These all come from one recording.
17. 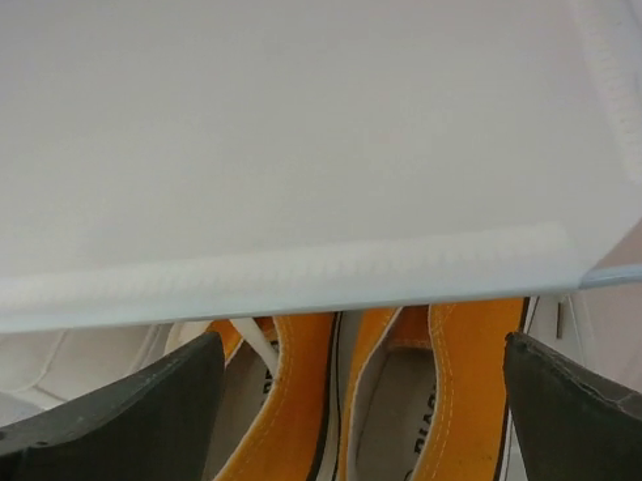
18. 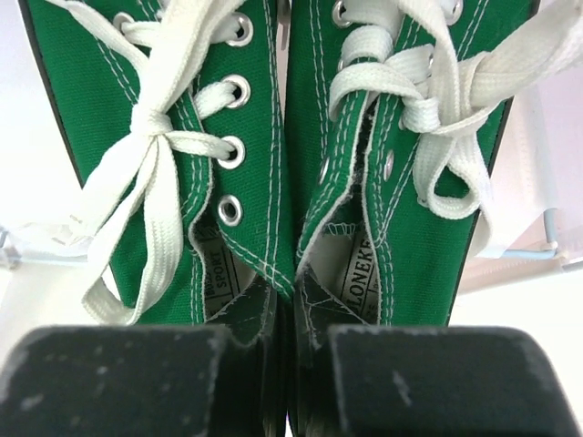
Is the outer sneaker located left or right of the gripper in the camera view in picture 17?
right

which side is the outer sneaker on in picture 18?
left

